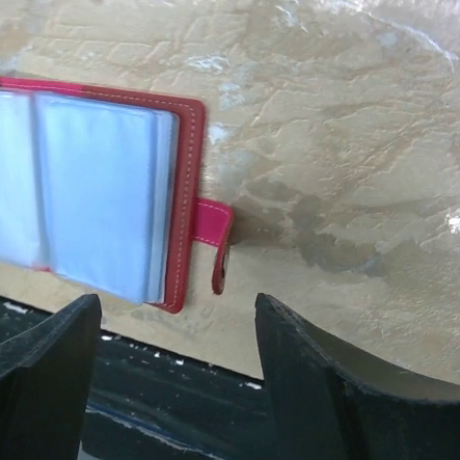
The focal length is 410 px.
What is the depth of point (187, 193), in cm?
18.0
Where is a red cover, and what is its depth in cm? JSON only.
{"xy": [214, 223], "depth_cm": 18.5}
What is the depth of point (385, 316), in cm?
17.5
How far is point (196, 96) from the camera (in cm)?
16.6
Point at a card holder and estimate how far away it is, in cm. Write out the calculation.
Pixel: (69, 179)
Edges: (58, 274), (82, 85)
Size in the image = sqrt((82 - 58)^2 + (274 - 85)^2) = 191 px
Real size ≈ 9.8 cm
Depth = focal length * real size / size in the image = 410 * 9.8 / 191 = 21.0 cm
